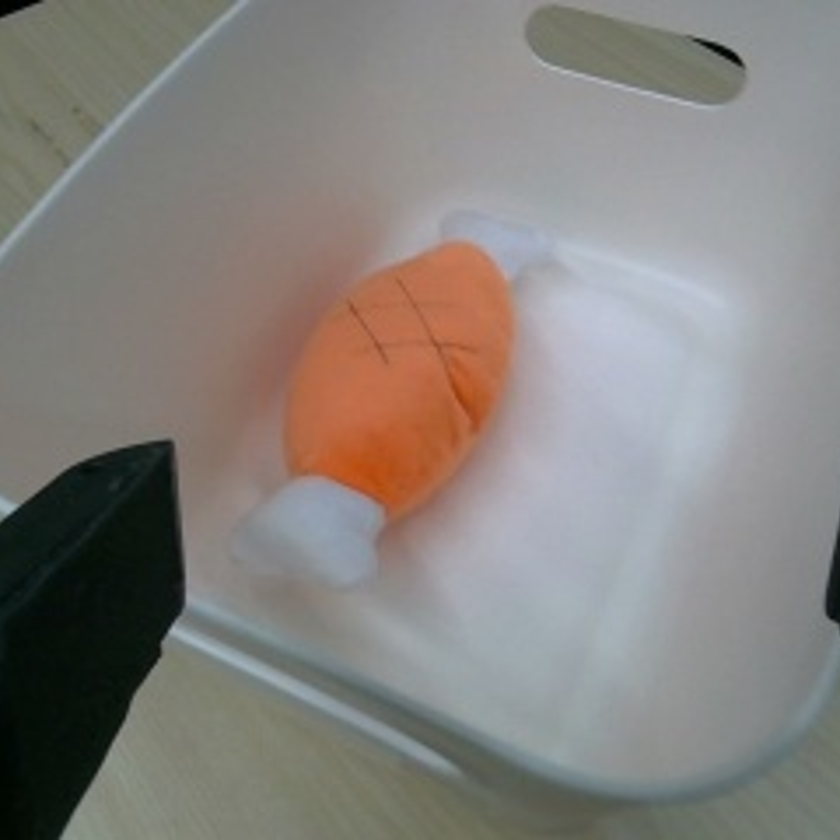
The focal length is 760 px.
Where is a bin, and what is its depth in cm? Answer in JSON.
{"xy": [810, 246], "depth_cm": 28.5}
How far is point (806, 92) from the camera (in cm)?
25.8
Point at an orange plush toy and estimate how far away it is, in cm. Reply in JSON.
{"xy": [390, 397], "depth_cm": 25.8}
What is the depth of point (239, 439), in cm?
28.7
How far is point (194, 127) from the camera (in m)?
0.215
